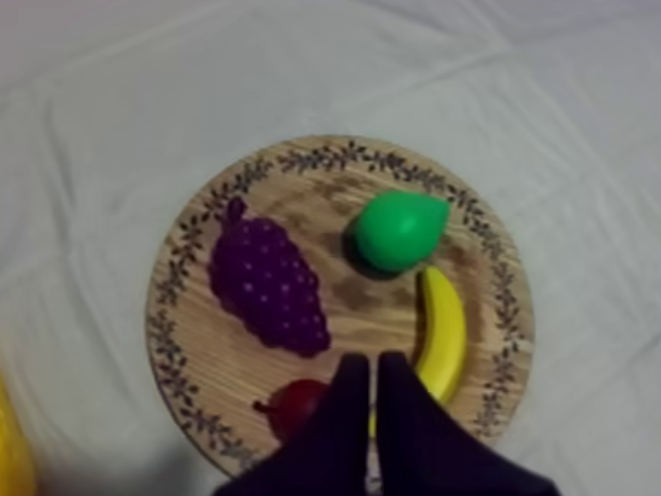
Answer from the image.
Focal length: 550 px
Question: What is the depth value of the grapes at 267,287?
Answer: 407 millimeters.

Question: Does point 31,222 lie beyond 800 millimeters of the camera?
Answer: No.

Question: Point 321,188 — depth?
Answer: 490 millimeters.

